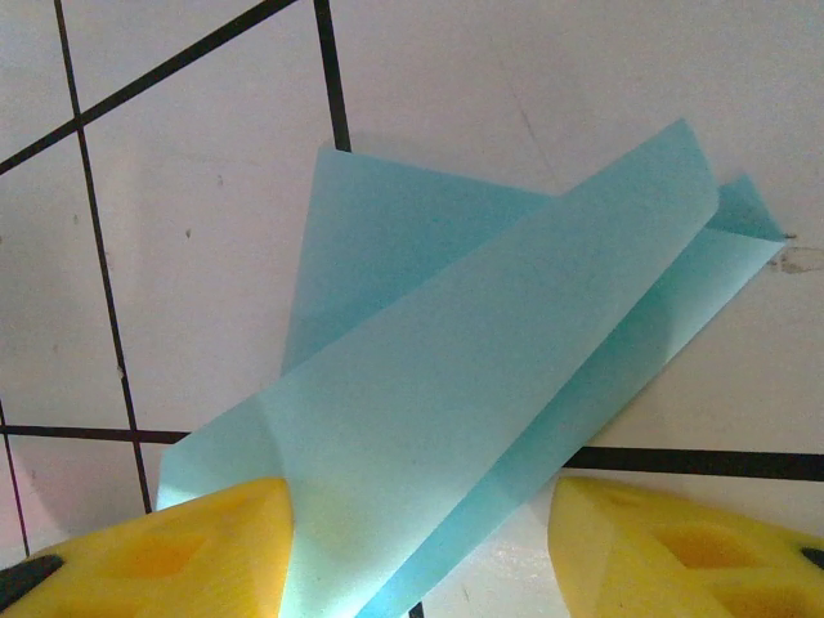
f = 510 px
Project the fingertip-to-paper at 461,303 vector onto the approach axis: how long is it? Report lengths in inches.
0.7 inches

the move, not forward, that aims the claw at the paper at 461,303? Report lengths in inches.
0.3 inches to the right, 1.3 inches up

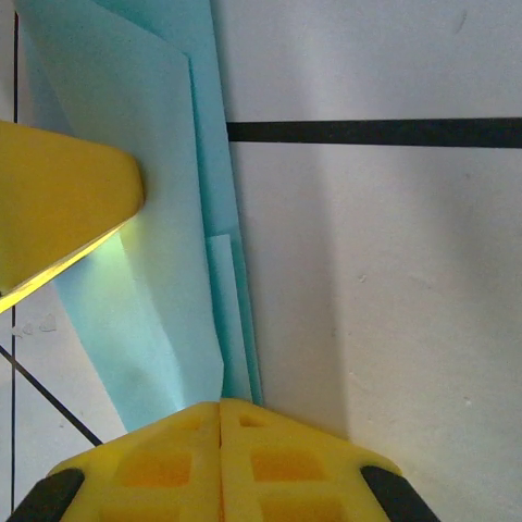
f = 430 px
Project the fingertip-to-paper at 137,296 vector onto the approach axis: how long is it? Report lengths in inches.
1.2 inches

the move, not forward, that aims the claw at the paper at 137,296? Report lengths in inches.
0.9 inches to the left, 0.5 inches up

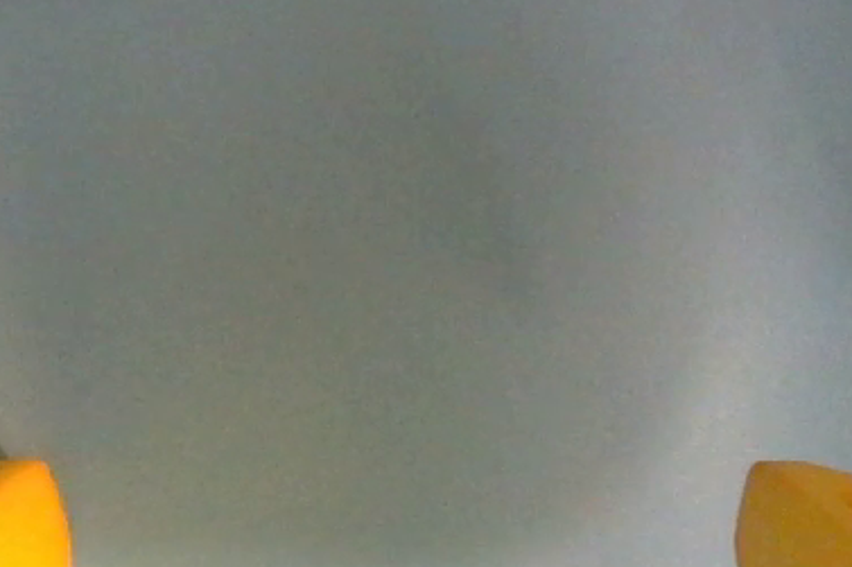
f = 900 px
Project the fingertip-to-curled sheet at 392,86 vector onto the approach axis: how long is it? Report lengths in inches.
1.2 inches

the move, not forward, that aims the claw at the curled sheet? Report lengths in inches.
0.0 inches to the left, 1.4 inches up

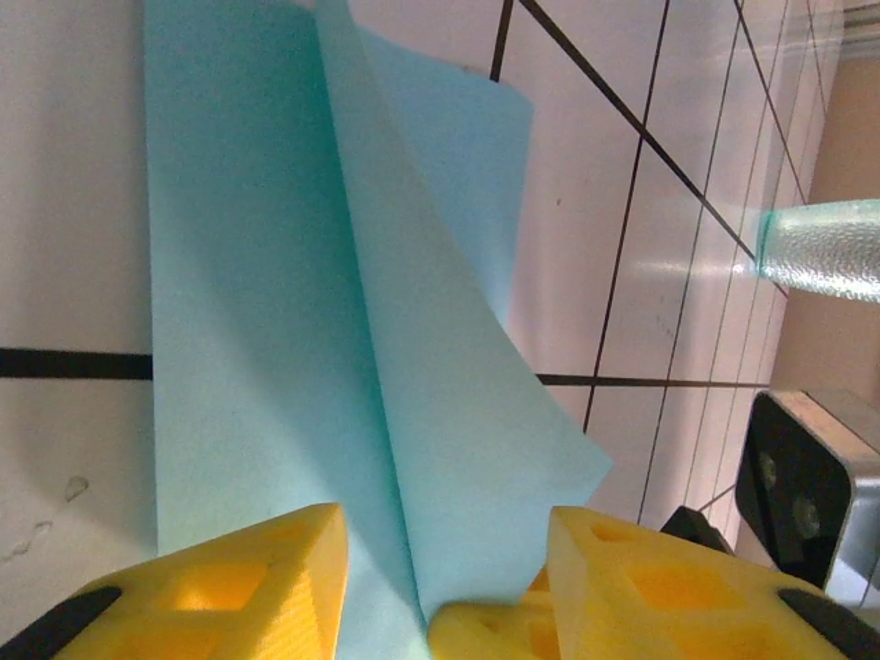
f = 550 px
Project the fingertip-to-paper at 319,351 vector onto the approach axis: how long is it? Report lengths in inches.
1.0 inches

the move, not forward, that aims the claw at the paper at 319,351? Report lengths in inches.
1.0 inches to the left, 0.8 inches up

